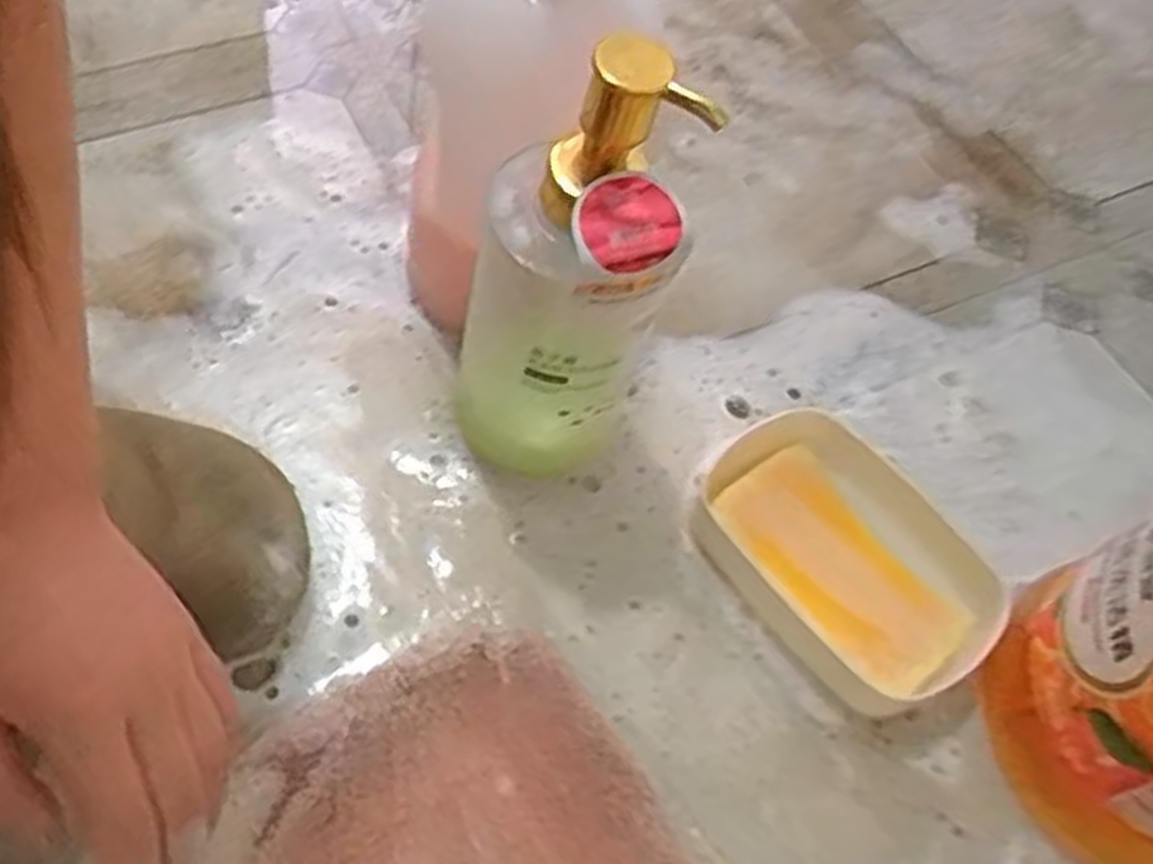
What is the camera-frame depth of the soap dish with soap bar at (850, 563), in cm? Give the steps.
Opposite edges: (730, 440), (960, 681)
Actual size across the view ≈ 13.8 cm
Size in pixels = sqrt((960 - 730)^2 + (681 - 440)^2) = 333 px
Focal length ≈ 1030 px
Distance from the camera = focal length * actual size / size in pixels = 1030 * 13.8 / 333 = 42.7 cm
